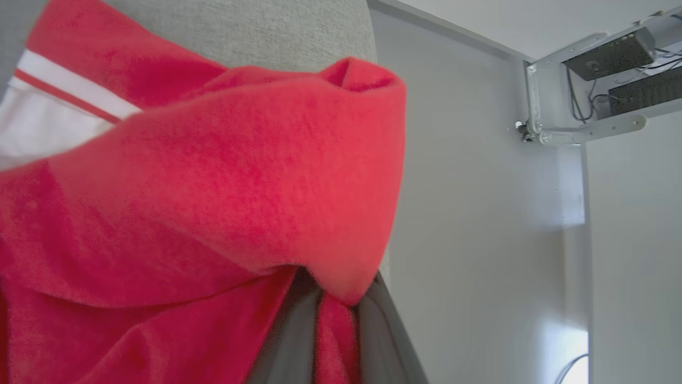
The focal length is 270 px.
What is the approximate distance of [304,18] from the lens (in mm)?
224

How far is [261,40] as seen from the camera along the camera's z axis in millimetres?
199

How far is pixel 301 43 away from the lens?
217mm

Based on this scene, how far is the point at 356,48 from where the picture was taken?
0.797ft

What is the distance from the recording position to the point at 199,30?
7.01 inches

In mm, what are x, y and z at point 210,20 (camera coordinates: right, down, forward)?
(-86, -112, 183)

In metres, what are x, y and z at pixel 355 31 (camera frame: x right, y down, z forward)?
(0.012, -0.140, 0.250)

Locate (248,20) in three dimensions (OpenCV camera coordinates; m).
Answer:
(-0.065, -0.120, 0.198)

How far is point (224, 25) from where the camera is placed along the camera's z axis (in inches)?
7.40

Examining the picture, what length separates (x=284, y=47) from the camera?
0.207 metres

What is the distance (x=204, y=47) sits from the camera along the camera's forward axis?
0.581 feet

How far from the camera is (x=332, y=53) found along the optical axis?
0.755ft
